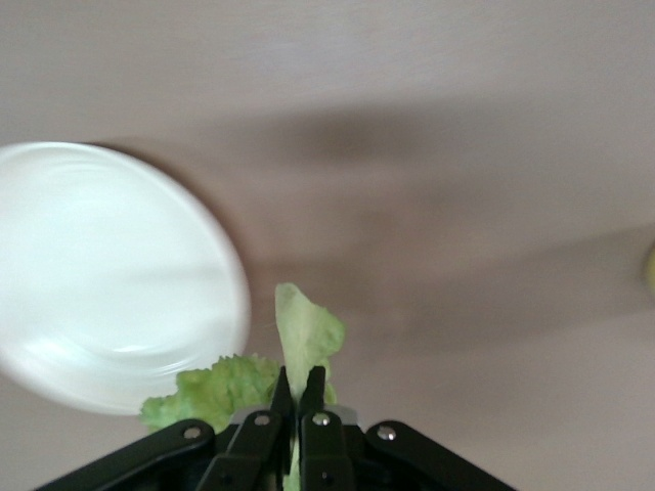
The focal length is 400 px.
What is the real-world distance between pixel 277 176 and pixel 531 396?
0.809ft

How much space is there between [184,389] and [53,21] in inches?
8.38

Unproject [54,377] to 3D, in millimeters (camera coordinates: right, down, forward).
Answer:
(-210, 100, 298)

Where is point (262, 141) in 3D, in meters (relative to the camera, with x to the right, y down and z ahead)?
(-0.040, -0.063, 0.236)

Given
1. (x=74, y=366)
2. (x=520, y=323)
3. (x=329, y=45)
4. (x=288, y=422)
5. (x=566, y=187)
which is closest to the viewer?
(x=288, y=422)

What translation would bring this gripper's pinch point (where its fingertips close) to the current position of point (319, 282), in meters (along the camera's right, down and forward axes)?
(0.004, -0.036, 0.106)

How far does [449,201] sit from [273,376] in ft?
0.487

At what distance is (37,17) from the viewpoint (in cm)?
21.8

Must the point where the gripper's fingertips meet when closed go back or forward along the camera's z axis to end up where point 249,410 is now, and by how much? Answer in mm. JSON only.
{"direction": "back", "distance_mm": 32}

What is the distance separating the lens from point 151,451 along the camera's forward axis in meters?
0.100

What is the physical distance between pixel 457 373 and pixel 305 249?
0.483 feet

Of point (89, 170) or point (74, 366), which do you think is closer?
point (89, 170)

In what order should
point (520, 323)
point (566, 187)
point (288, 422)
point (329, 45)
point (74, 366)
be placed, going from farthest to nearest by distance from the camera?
point (74, 366) > point (520, 323) > point (566, 187) > point (329, 45) > point (288, 422)

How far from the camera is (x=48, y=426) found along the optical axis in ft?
1.110

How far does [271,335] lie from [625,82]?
26.5 centimetres

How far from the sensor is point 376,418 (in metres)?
0.312

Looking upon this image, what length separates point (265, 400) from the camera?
0.167m

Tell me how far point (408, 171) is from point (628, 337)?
0.643 ft

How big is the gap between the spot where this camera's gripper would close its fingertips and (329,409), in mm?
38

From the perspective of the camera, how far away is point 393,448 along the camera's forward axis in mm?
103

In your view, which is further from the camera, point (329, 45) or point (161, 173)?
point (161, 173)

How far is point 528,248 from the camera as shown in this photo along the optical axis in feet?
0.826

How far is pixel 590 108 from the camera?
0.219 metres

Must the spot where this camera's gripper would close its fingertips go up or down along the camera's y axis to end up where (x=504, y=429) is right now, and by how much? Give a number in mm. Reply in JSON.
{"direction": "down", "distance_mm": 84}

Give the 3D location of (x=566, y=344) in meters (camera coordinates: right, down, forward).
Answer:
(0.167, 0.069, 0.277)

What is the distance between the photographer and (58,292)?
27.9 cm

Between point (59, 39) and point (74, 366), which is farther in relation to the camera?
point (74, 366)
